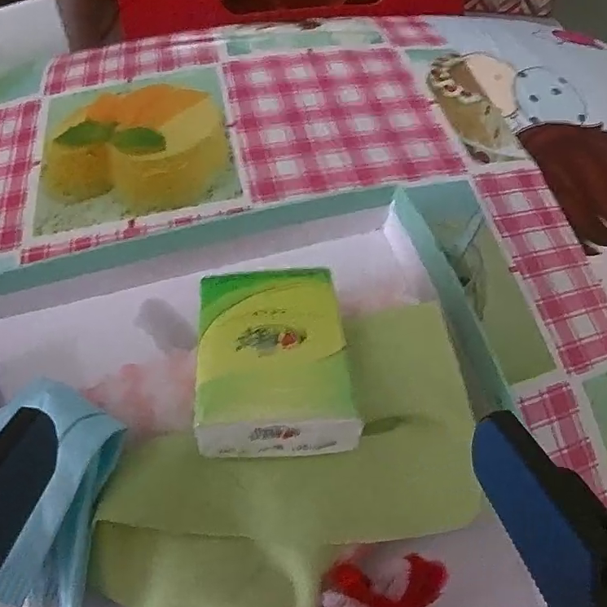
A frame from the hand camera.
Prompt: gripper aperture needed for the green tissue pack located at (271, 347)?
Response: ~1.8 inches

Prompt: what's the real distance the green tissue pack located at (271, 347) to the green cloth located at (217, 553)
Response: ~2.7 inches

